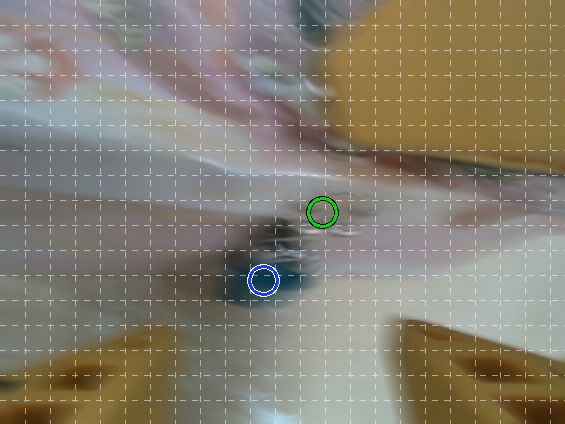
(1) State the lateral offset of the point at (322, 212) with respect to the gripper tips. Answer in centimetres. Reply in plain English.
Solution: Roughly 1.0 cm right for the point at (322, 212).
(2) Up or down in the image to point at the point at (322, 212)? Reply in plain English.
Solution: Camera frame says up.
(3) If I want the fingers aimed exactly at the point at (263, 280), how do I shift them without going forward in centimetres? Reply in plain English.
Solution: 0.6 cm left and 0.4 cm up, roughly.
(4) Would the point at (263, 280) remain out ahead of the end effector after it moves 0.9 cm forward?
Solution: yes
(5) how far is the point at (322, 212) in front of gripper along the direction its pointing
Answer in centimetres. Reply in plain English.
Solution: Still 0.9 cm.
